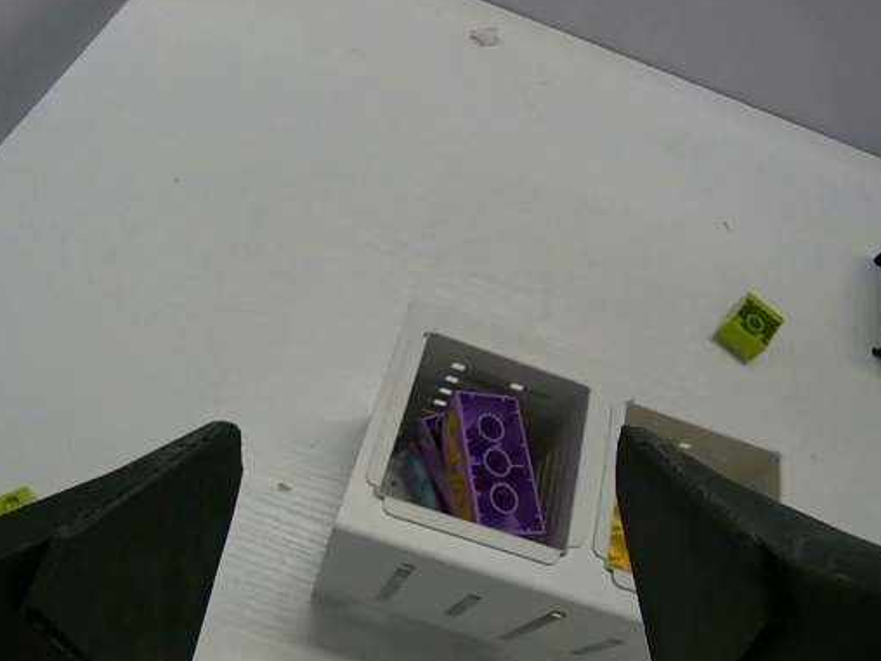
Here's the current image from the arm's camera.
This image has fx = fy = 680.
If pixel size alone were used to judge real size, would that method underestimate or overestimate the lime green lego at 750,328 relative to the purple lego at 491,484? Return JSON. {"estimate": "underestimate"}
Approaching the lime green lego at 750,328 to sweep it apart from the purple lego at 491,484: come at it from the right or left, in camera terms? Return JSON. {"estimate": "left"}
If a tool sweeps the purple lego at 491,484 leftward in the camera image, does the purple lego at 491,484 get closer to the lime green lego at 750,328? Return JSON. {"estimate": "no"}
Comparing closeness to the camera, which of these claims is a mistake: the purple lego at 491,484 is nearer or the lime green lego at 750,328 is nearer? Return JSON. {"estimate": "the lime green lego is nearer"}
